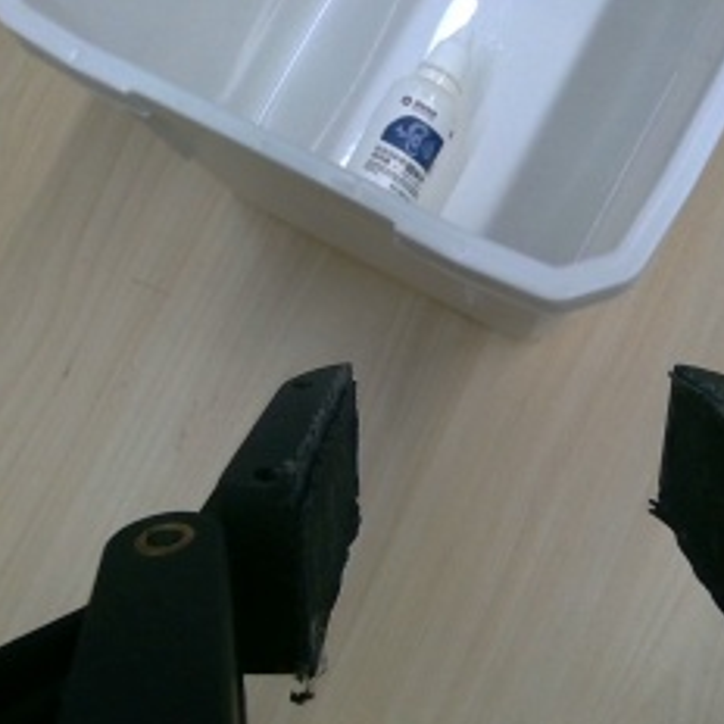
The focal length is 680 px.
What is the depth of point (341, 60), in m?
0.293
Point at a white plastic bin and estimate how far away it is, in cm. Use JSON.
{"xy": [610, 76], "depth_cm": 28.5}
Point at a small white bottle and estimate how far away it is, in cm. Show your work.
Pixel: (413, 129)
Endpoints: (389, 91), (457, 130)
Apparent size = sqrt((457 - 389)^2 + (130 - 91)^2) = 78 px
Physical size: about 3.0 cm
Distance from the camera = focal length * physical size / apparent size = 680 * 3.0 / 78 = 26.2 cm
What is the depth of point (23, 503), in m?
0.279
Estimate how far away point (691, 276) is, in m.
0.274
